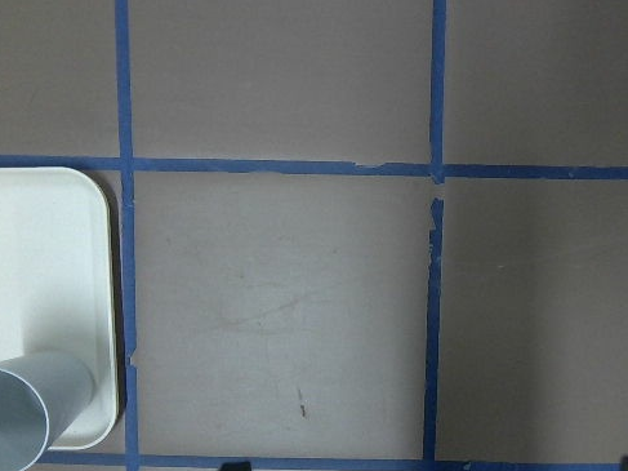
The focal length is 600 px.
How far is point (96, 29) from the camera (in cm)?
45.3
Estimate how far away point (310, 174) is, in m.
0.465
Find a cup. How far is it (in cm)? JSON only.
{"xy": [19, 423], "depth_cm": 45.7}
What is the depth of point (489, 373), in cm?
48.2
